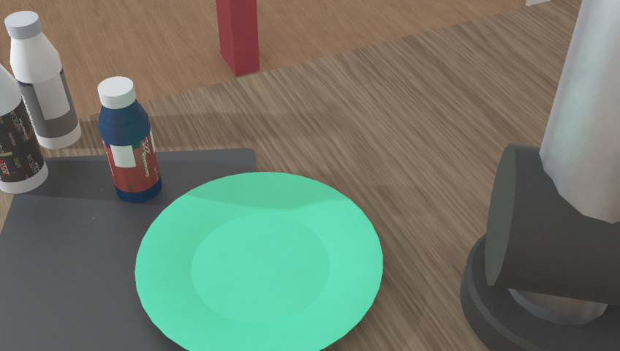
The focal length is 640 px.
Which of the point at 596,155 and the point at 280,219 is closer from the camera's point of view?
the point at 596,155

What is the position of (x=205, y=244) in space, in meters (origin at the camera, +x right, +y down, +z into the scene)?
(-0.094, 0.062, 0.576)

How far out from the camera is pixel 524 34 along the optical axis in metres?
0.860

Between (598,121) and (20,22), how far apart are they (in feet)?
1.637

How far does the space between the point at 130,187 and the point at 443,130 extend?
33.9cm

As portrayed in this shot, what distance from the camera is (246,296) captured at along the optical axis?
53.5cm

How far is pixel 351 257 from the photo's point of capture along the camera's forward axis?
55.9 centimetres

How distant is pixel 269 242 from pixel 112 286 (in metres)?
0.140

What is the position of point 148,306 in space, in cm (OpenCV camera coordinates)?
(-12.9, 10.5, 51.1)

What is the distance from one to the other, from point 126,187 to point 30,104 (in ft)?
0.454

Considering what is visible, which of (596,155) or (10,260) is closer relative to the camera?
(596,155)

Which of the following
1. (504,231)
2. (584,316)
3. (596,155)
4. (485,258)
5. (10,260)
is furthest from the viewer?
(10,260)

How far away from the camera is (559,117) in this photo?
1.352 ft

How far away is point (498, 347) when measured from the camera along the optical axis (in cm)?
49.2

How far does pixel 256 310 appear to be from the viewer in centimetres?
52.5

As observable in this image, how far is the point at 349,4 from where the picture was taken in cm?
282.6

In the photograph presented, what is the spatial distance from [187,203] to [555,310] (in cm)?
32.9

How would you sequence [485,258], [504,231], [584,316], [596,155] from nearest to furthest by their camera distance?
[596,155]
[504,231]
[584,316]
[485,258]

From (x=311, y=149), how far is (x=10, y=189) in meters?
0.301

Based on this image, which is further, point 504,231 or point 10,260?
point 10,260

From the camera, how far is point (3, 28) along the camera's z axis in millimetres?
2638

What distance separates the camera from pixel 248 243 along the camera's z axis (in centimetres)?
57.8

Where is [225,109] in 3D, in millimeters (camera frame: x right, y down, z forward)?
(-96, -76, 730)
